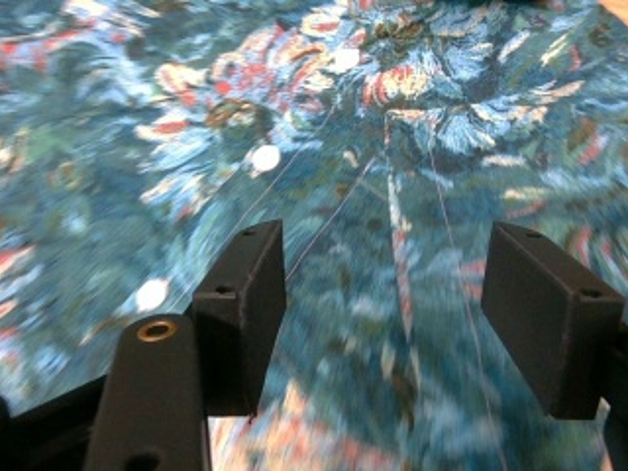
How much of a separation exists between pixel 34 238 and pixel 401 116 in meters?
0.185

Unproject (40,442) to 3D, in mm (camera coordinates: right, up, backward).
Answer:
(-40, -31, -65)

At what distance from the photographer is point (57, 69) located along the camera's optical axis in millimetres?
255

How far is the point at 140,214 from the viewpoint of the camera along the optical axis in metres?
0.205

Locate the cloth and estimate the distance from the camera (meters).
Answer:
(320, 148), 0.205 meters

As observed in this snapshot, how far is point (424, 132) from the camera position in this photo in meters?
0.199

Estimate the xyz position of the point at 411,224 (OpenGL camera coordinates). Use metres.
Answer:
(0.042, 0.005, -0.183)

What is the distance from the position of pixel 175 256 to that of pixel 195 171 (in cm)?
4.4

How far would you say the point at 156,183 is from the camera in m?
0.210

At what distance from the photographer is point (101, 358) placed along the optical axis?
0.181m

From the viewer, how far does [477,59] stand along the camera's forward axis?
20.9 cm

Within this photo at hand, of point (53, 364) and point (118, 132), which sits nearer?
point (53, 364)

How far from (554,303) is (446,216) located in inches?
4.57

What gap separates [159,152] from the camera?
21.7 centimetres

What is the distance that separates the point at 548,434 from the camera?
14.5cm

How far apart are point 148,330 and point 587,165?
0.617ft

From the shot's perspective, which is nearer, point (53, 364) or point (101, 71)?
point (53, 364)

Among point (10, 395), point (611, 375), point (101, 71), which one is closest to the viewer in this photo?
point (611, 375)
